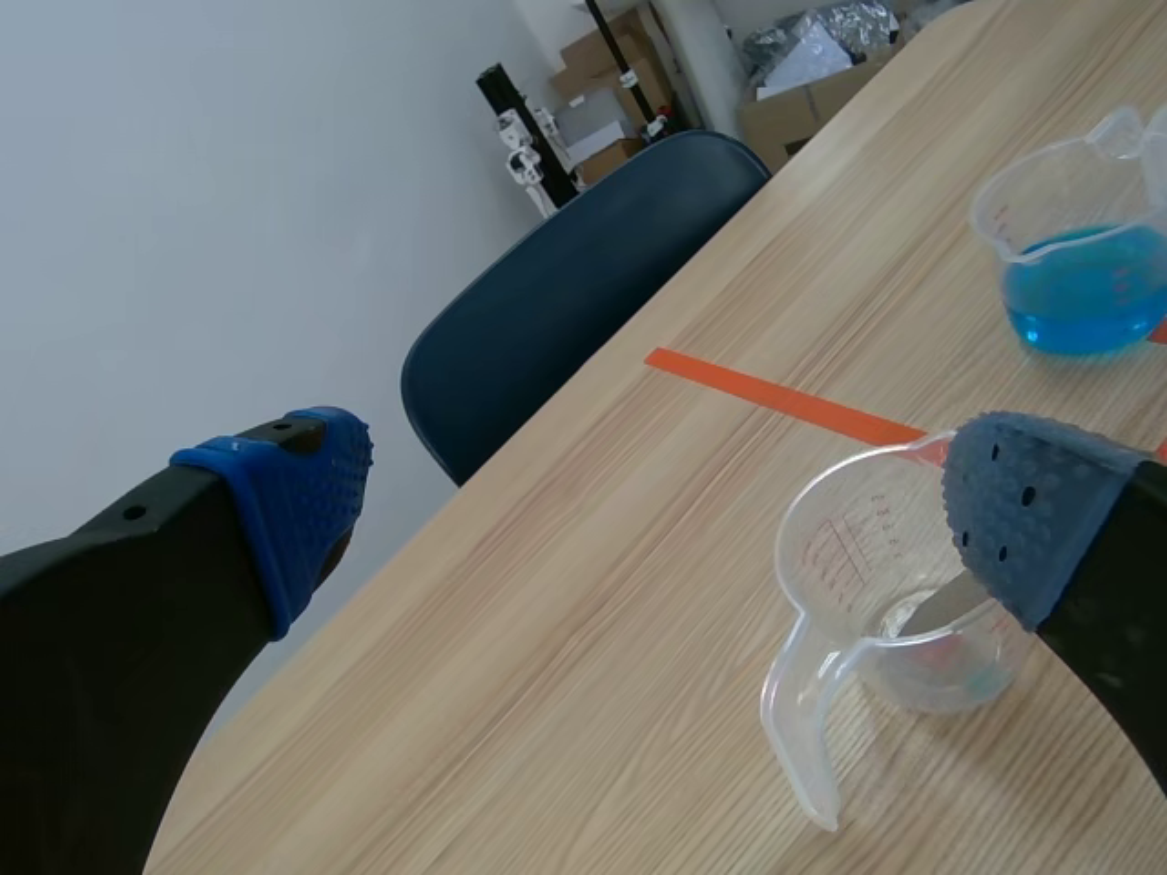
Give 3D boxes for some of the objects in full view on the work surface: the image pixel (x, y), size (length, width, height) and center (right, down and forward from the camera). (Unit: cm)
- clear plastic measuring cup: [868, 540], [13.4, 8.4, 8.7], [13.1, 8.1, 29.0] cm

